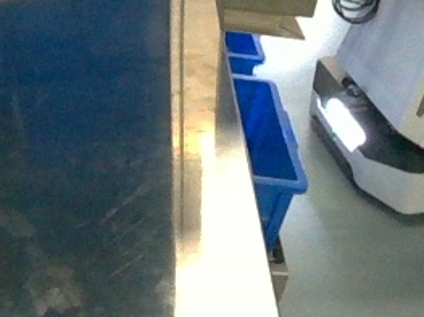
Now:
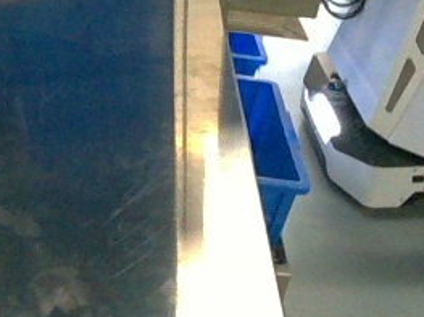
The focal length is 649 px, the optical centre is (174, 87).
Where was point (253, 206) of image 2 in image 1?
[249, 206]
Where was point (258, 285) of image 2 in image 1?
[254, 285]
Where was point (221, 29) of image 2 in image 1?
[218, 29]
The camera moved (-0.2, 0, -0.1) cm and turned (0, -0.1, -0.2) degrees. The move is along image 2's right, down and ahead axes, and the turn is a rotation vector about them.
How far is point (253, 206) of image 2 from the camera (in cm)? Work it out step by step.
Same point in image 1: (249, 206)
Lens distortion: small
With the camera's turn undone = (249, 206) rotated by (0, 0.1, 0.2) degrees = (250, 206)
Shift in x = 250 - 253 = -3 px, too small to triangulate
Depth ≈ 41.9 cm
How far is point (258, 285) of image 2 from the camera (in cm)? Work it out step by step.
Same point in image 1: (254, 285)
Lens distortion: small
With the camera's turn undone = (254, 285) rotated by (0, 0.1, 0.2) degrees = (254, 285)
Shift in x = 254 - 258 = -4 px, too small to triangulate
Depth ≈ 36.1 cm
